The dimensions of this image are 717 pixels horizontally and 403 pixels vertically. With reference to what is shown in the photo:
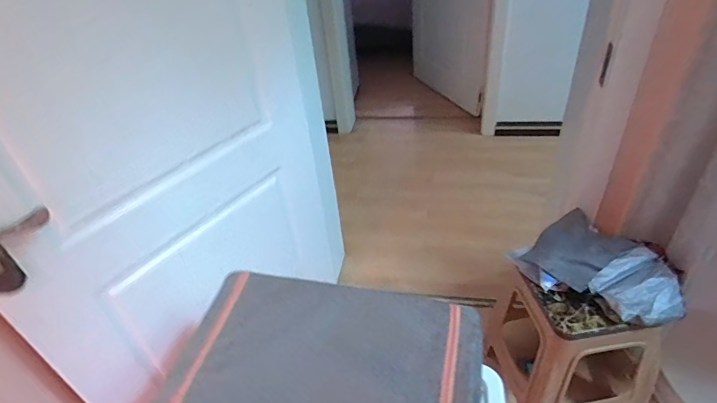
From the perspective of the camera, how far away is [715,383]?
1.146 meters

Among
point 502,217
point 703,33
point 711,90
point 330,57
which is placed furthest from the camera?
point 330,57

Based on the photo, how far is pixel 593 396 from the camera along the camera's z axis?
4.494ft

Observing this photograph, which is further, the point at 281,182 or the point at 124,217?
the point at 281,182

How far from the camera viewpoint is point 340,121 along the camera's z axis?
2.882 metres

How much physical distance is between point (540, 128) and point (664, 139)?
1.595 meters

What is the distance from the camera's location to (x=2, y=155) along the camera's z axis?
69.9 cm

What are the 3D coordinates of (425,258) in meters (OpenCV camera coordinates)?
(0.310, 0.262, 1.986)

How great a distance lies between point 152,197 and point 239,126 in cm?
28.0

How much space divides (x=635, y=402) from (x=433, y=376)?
2.861 feet

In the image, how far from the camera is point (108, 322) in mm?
943

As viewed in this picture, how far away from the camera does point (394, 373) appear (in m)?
0.714

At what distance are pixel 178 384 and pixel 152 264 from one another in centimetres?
40.7

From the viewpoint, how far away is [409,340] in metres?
0.749

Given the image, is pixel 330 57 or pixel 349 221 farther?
pixel 330 57

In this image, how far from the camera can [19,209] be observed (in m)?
0.732

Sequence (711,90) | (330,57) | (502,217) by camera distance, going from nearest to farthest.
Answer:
(711,90) < (502,217) < (330,57)

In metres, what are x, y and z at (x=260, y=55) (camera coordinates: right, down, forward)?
(-0.242, -0.362, 1.069)

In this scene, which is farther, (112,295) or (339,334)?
(112,295)

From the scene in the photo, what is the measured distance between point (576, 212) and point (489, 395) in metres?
0.551

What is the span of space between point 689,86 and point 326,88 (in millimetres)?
2011

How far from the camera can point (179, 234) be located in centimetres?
108.1

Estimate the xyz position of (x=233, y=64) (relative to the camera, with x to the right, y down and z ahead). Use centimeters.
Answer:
(-30.5, -33.4, 105.1)
